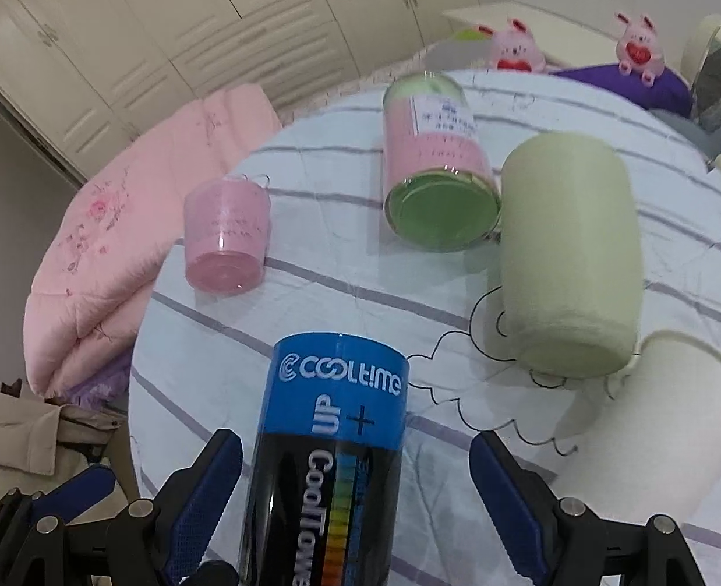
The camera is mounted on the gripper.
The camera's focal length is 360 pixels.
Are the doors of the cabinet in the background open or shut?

The visible cabinet doors are shut.

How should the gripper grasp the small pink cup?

Gently, by its sides.

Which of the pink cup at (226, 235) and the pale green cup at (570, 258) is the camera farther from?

The pink cup

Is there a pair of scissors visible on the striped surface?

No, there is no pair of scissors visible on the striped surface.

